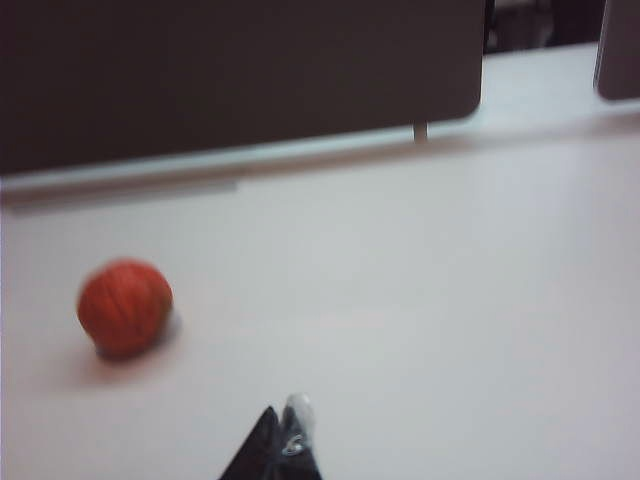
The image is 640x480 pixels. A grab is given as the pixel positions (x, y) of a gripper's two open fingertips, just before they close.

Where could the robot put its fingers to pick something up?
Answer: [[68, 318], [177, 286]]

